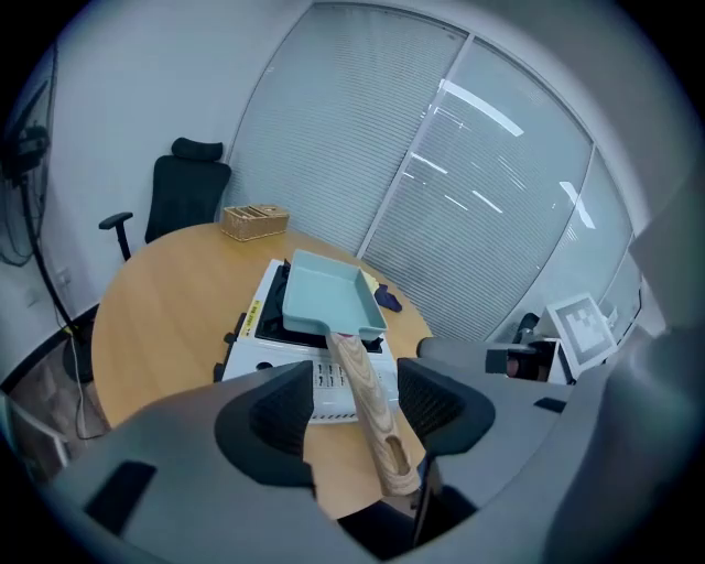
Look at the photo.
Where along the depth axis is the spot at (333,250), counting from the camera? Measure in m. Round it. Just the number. 0.81
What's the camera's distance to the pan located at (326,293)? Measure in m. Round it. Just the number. 0.31
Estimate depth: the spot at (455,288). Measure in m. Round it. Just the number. 0.85
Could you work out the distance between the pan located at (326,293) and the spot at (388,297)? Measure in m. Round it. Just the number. 0.33
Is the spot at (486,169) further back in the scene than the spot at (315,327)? Yes.
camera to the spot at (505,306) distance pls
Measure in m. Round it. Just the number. 0.83
